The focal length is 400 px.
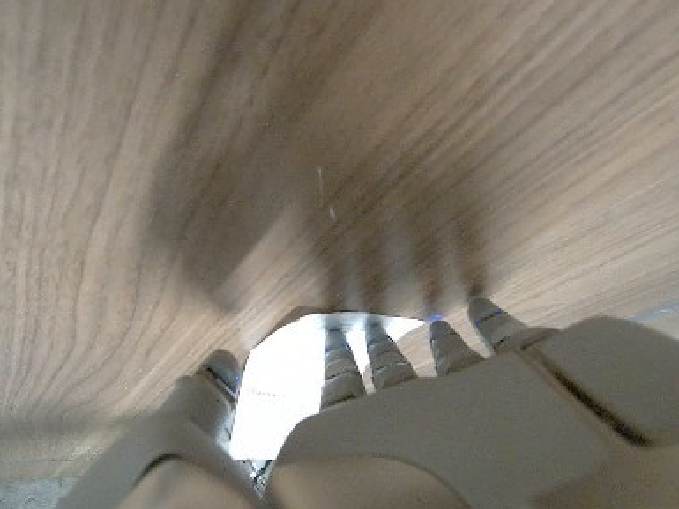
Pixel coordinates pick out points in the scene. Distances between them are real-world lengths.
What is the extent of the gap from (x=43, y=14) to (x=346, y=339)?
144mm

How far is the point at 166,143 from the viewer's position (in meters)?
0.096

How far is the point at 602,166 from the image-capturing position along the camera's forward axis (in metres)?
0.121

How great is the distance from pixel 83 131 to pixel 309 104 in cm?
5.2

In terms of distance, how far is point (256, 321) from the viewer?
18.9 centimetres

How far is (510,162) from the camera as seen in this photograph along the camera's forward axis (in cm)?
11.6

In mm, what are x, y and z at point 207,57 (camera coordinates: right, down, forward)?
(-26, -36, 80)

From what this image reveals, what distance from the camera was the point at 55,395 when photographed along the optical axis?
25.9 cm

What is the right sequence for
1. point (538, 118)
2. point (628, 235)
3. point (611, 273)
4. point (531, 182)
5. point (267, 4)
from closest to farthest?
1. point (267, 4)
2. point (538, 118)
3. point (531, 182)
4. point (628, 235)
5. point (611, 273)

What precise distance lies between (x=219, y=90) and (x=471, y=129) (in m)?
0.062

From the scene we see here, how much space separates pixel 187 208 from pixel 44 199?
37mm

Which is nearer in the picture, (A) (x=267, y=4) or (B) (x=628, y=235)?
(A) (x=267, y=4)

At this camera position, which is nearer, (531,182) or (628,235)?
(531,182)

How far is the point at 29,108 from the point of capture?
8.5 centimetres

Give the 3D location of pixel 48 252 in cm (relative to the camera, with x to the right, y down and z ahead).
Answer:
(-9.5, 0.0, 12.7)

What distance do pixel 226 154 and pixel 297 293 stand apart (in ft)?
0.259

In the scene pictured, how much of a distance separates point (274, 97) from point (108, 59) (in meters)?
0.032

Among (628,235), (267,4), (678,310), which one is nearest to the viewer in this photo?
(267,4)

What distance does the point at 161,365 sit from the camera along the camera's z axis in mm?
230

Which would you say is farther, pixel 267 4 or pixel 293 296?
pixel 293 296

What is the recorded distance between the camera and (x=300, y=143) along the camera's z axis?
0.332ft

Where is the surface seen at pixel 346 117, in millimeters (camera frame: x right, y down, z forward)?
(2, -30, 96)

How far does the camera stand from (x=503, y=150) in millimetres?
111
